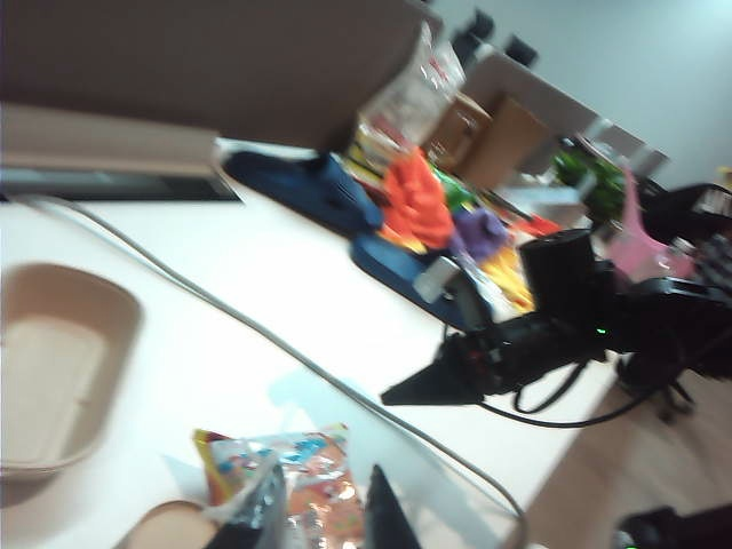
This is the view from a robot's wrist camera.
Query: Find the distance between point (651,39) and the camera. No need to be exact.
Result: ~126 in
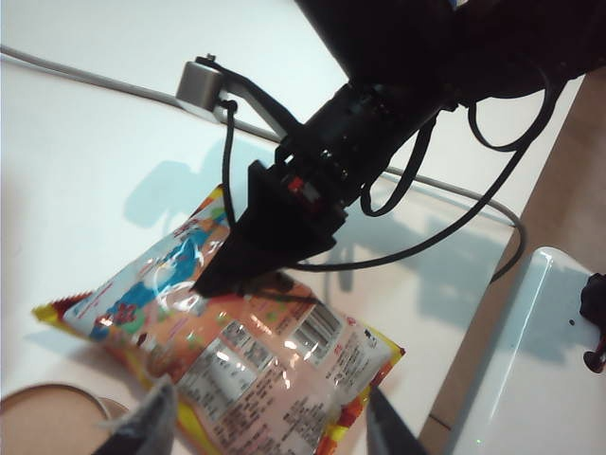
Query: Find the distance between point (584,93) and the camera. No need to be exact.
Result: ~84 in
